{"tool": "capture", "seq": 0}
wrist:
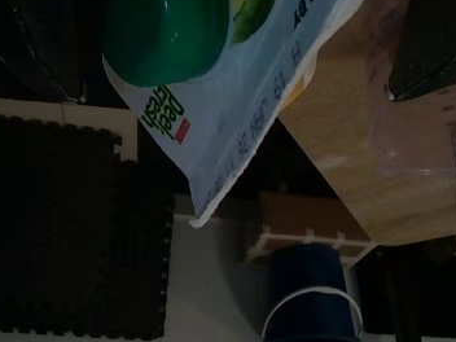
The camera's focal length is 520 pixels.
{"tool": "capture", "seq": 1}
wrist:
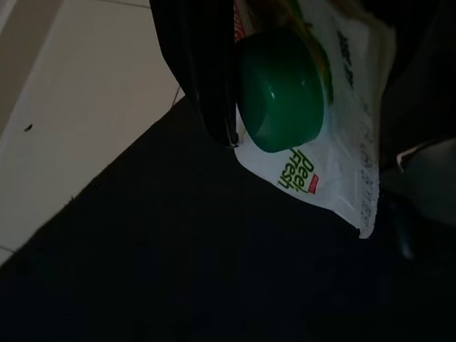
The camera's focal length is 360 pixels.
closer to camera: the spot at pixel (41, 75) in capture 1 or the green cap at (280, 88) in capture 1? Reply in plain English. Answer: Pretty sure it's the green cap at (280, 88) in capture 1.
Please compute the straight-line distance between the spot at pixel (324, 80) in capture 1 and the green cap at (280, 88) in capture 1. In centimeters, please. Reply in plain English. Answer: roughly 0.9 centimetres
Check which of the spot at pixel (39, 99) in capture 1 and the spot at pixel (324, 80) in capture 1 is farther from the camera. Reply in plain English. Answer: The spot at pixel (39, 99) in capture 1, it's more distant.
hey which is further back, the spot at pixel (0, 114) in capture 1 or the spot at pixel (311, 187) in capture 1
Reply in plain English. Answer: The spot at pixel (0, 114) in capture 1 sits farther back.
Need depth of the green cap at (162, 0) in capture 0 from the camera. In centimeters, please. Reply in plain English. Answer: It's roughly 8.2 centimetres from the lens.
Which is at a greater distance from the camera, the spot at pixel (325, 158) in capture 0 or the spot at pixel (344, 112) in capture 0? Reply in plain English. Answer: That would be the spot at pixel (325, 158) in capture 0.
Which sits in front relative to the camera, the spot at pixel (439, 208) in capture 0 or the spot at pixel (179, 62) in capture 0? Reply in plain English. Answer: The spot at pixel (179, 62) in capture 0, it seems.
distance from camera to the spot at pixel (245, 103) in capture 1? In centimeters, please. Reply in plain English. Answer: Looks like 8.4 centimetres.
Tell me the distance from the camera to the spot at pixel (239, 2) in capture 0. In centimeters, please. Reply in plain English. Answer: I'd say 8.4 centimetres.
